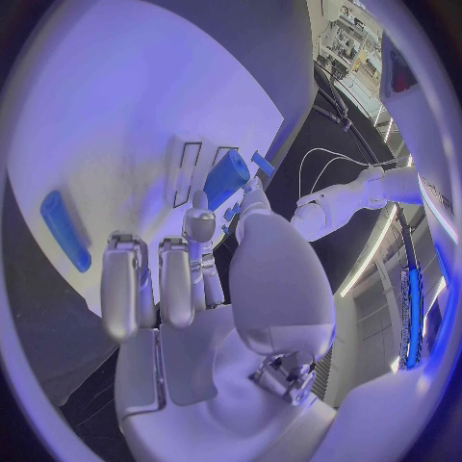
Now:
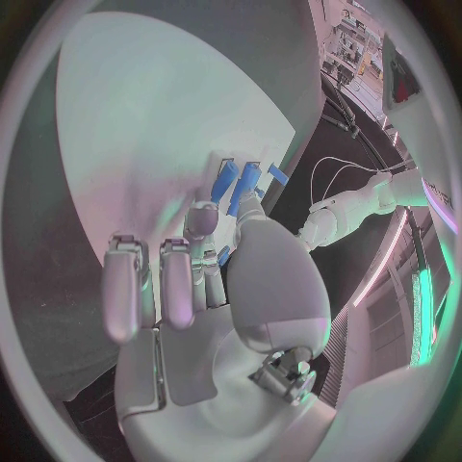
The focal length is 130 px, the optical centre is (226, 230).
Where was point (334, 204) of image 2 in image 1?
[323, 198]
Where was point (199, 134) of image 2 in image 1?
[155, 115]
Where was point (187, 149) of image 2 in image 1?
[139, 135]
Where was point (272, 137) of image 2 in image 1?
[256, 121]
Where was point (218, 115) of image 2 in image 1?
[179, 91]
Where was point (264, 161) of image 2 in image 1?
[245, 147]
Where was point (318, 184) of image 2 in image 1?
[306, 176]
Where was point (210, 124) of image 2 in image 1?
[169, 102]
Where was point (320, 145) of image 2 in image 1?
[310, 136]
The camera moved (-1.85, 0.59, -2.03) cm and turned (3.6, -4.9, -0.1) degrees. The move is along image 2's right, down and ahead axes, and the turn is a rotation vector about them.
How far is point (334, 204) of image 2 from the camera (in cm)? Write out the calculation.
Match in image 1: (323, 198)
Lens distortion: too large to triangulate
Depth ≈ 31.6 cm
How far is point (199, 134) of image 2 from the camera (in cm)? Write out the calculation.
Match in image 1: (155, 115)
Lens distortion: too large to triangulate
Depth ≈ 9.1 cm
